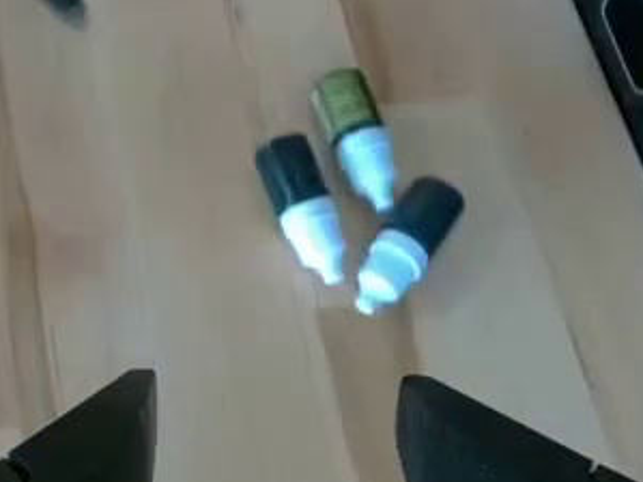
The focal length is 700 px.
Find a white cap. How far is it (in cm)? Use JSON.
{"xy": [310, 220], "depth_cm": 21.6}
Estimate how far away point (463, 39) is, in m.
0.263
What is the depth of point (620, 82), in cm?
25.7
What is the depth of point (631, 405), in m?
0.223
